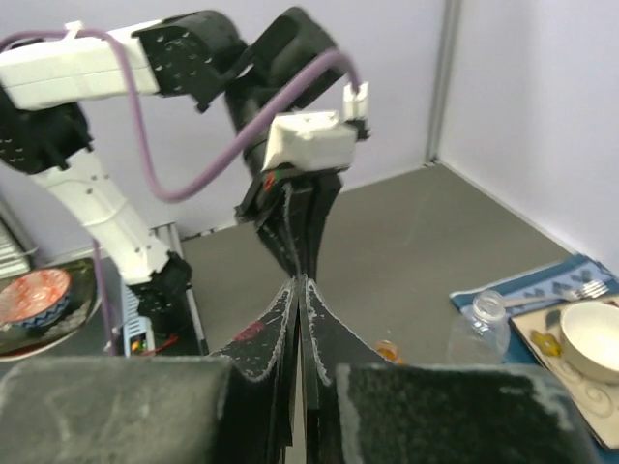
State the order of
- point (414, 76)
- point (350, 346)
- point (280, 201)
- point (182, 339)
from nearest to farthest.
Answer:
point (350, 346)
point (280, 201)
point (182, 339)
point (414, 76)

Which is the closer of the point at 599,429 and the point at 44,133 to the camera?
the point at 44,133

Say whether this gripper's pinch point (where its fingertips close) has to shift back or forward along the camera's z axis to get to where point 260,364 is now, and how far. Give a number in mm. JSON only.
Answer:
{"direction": "back", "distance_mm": 78}

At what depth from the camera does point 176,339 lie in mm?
634

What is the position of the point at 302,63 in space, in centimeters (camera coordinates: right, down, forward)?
(-0.6, -14.0, 30.6)

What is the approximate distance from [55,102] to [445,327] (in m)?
0.620

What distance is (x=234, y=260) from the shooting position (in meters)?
0.793

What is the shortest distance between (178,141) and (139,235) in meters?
0.335

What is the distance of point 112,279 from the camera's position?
30.24 inches

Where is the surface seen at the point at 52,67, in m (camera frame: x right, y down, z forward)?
(-0.248, -0.162, 0.361)

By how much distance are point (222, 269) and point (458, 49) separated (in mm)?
745

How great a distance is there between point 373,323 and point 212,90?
46.7 centimetres

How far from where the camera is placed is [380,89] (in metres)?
0.912

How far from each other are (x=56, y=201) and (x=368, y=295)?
65.5cm

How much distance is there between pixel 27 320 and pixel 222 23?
560 mm

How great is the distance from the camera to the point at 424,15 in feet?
2.776

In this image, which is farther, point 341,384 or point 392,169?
point 392,169

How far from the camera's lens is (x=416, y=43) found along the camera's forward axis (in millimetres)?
880

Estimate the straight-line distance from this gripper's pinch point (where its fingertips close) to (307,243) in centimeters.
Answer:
19.3

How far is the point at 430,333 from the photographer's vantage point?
2.045 feet

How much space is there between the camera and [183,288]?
23.31 inches

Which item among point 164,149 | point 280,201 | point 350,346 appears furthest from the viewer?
point 164,149

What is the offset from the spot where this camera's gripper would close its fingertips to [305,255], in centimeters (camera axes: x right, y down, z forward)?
(0.0, -0.2, 19.5)

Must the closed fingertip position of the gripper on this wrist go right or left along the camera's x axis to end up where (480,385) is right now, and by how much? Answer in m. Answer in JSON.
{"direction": "right", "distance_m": 0.019}

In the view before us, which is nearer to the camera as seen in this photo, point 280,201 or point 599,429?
point 280,201

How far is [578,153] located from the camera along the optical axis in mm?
705

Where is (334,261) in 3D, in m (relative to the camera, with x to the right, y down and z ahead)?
(0.050, 0.053, 0.769)
